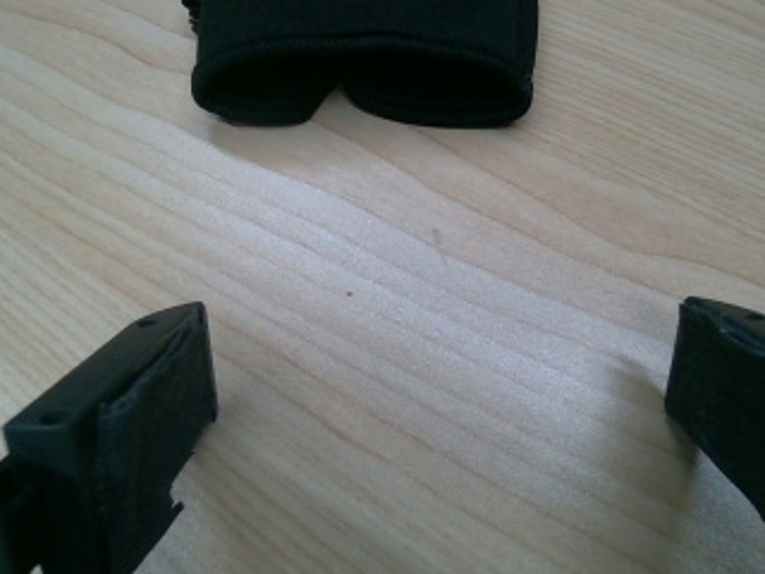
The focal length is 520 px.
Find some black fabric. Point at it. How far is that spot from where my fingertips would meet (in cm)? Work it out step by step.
Where the fingertips would meet: pixel (437, 317), depth ~ 11.2 cm
Black fabric: pixel (323, 49), depth ~ 11.5 cm
Ahead = object depth - fingertip depth = 11.5 - 11.2 = 0.3 cm
Right of the fingertips ~ -2.5 cm
Down from the fingertips ~ -5.9 cm
Straight-line distance = sqrt(ahead**2 + right**2 + down**2) = sqrt(0.3**2 + (-2.5)**2 + (-5.9)**2) = 6.4 cm
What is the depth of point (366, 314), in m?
0.11
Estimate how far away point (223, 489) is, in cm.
9.3
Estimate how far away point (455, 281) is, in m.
0.11
